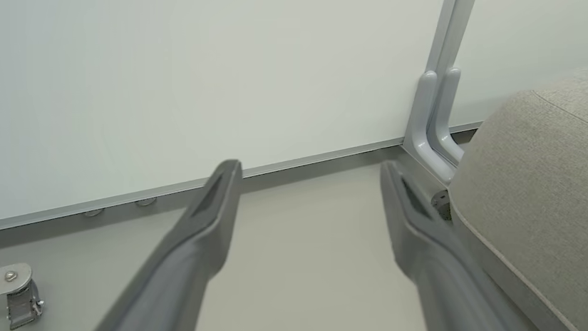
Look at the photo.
The picture puts the spot at pixel [152, 216] at a depth of 25.9 inches.
Relative to the camera, the spot at pixel [273, 34] sits at a depth of 20.5 inches.
In the depth comparison of the spot at pixel [277, 103] and the spot at pixel [470, 163], the closer one is the spot at pixel [470, 163].
